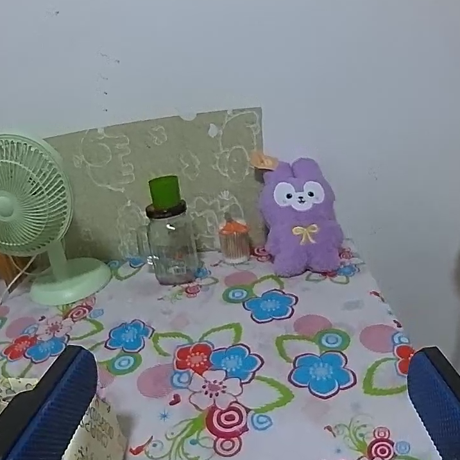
If the arm slides the purple plush rabbit to the left in the image, does that move it away from or toward the green desk fan?
Options: away from | toward
toward
A person faces the camera. To push the purple plush rabbit toward the green desk fan, which way should they slide it, their left or right?
Options: right | left
right
